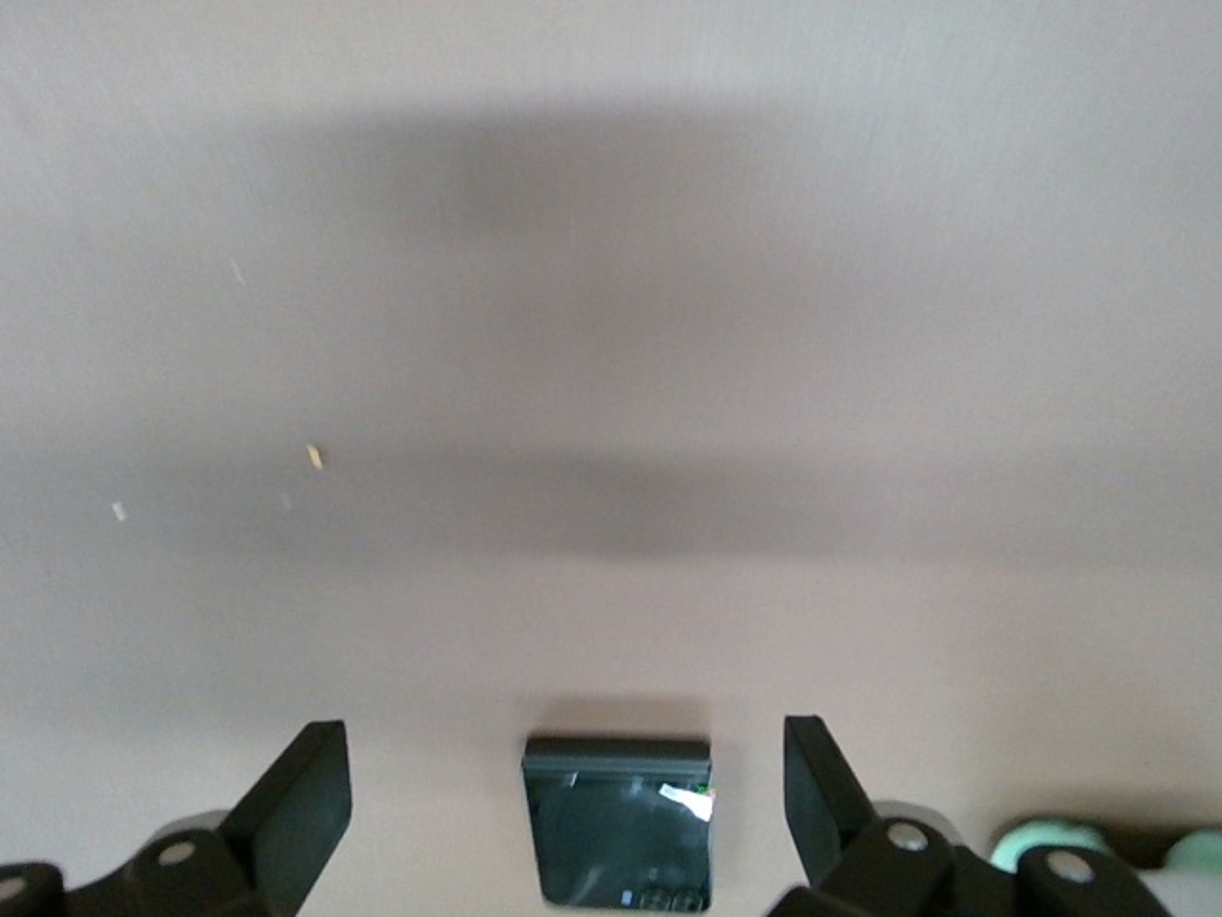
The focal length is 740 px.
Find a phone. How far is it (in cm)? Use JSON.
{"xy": [619, 820], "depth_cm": 28.7}
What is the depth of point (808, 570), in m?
0.249
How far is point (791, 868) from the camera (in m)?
0.306
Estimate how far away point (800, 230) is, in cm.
20.6
